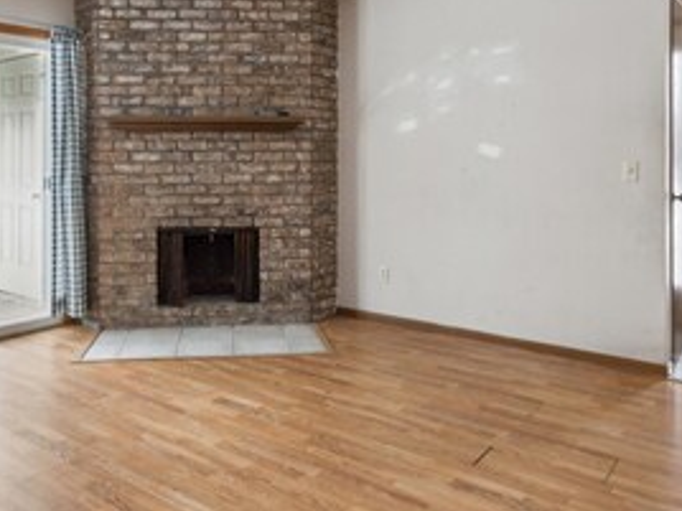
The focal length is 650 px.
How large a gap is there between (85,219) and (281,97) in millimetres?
1752

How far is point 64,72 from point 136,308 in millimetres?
1834

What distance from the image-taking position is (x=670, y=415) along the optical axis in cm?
350

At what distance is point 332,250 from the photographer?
5.26 metres

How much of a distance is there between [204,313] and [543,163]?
261 centimetres

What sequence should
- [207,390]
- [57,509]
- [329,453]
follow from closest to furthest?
[57,509], [329,453], [207,390]

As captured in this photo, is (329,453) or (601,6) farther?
(601,6)

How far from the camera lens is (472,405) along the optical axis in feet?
11.6

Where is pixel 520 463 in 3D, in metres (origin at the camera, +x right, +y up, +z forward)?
(0.71, -0.82, 2.92)

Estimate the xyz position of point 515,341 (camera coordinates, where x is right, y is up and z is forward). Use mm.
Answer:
(1120, -525, 4579)

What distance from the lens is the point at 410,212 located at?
493 centimetres

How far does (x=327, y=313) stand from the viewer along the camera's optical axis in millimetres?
5273

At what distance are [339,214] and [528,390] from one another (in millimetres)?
2074

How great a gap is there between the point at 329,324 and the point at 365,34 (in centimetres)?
227

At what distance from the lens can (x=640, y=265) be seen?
161 inches

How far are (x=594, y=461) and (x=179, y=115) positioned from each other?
3.29m

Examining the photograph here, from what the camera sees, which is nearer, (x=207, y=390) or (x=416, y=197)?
(x=207, y=390)

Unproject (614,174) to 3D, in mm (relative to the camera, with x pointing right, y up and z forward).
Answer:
(1637, 534, 4111)

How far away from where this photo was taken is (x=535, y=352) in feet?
14.7

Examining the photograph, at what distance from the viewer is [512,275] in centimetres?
455

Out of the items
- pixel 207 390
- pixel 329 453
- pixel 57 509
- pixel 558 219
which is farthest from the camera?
pixel 558 219

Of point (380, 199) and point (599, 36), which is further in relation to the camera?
point (380, 199)

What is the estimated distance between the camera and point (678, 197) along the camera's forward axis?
13.8ft
